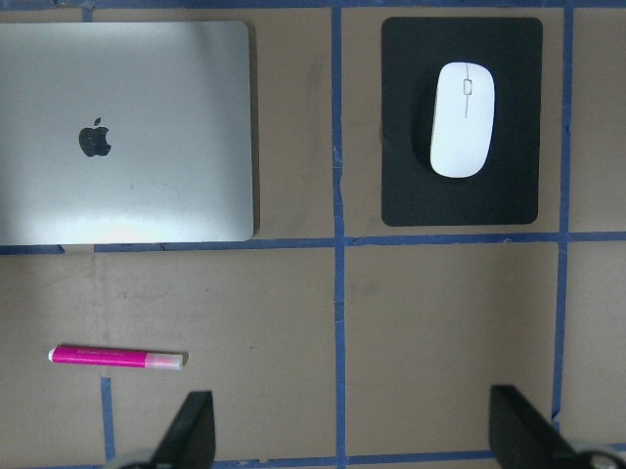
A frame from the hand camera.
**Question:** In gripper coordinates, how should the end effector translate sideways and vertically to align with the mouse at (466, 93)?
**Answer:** Shift 13.3 cm right and 16.2 cm up.

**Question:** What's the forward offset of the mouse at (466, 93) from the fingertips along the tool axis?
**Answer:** 30.0 cm along the approach axis.

